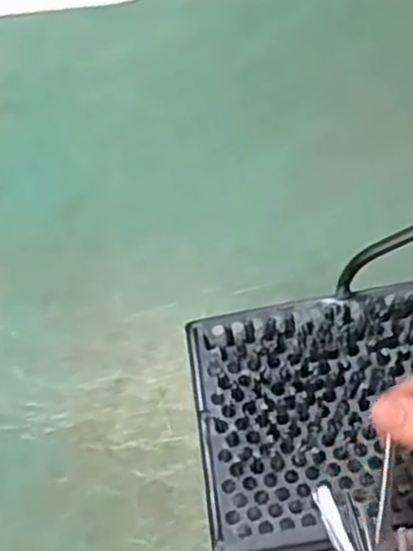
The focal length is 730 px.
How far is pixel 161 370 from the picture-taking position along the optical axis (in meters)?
0.506

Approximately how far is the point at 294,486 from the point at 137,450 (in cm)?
13.3

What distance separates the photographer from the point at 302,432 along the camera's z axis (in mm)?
397

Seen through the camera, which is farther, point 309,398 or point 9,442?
point 9,442

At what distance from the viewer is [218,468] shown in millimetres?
395

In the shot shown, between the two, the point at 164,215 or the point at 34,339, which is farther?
the point at 164,215

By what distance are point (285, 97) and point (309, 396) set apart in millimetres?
302

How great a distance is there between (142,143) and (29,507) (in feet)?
0.985

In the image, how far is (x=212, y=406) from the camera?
413 mm

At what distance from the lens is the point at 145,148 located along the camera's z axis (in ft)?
2.030

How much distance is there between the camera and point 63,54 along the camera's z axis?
660 mm

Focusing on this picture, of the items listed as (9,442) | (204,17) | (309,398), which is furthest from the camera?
(204,17)

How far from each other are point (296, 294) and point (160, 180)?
0.510 feet

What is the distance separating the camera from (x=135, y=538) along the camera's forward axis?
0.447 m

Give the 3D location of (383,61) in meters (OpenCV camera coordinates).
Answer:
(0.145, -0.169, 0.613)

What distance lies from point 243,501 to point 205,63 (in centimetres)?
39.3

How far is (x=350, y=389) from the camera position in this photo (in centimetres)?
40.4

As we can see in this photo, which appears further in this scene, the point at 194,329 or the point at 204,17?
the point at 204,17

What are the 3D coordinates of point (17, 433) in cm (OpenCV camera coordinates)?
(-12.7, 10.7, 49.8)

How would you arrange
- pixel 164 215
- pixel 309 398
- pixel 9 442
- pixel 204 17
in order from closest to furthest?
1. pixel 309 398
2. pixel 9 442
3. pixel 164 215
4. pixel 204 17

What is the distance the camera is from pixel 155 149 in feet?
2.027

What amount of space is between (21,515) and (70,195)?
0.249 m

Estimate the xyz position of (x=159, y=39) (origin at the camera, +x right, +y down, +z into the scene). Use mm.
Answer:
(-36, -190, 658)
